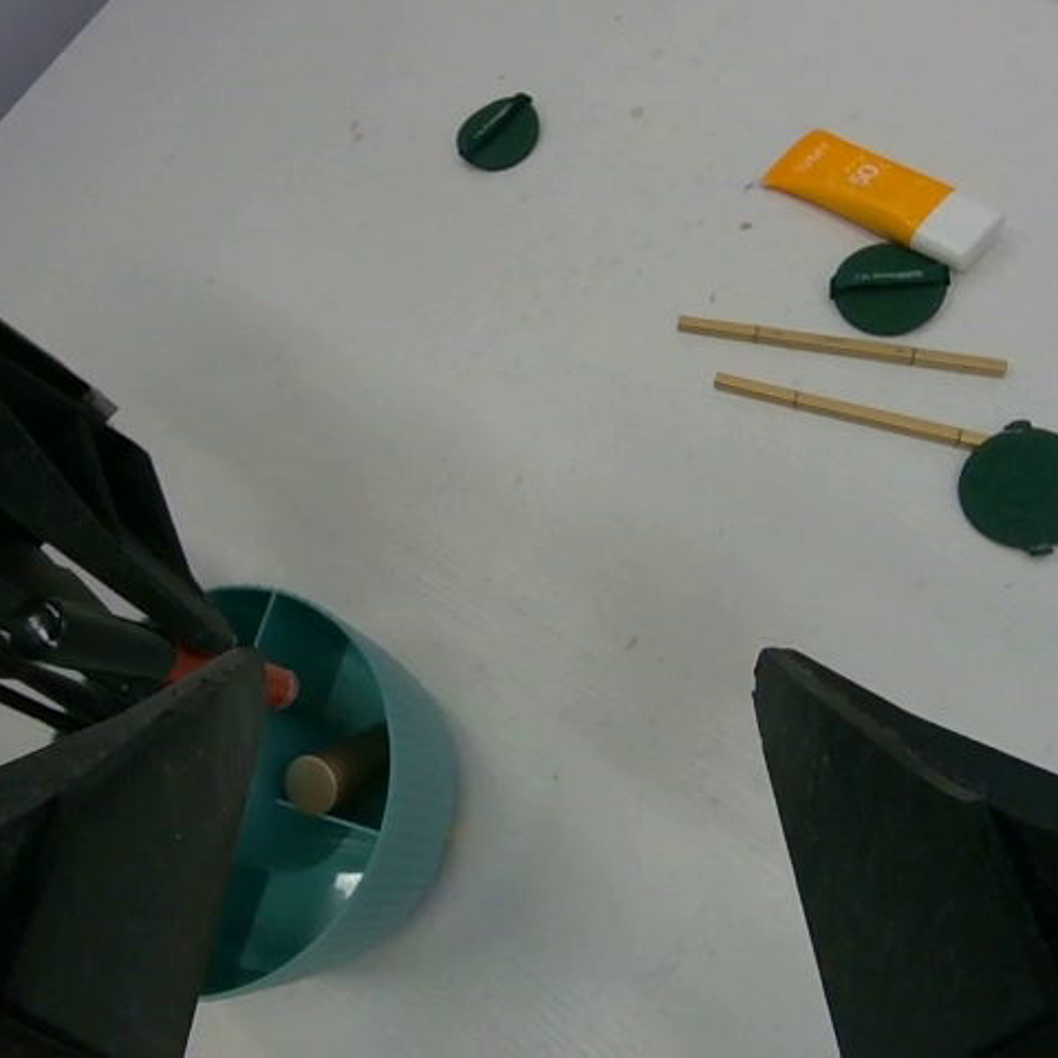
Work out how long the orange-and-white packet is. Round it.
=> about 11 cm
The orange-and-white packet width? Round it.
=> about 4 cm
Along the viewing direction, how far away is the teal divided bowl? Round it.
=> about 36 cm
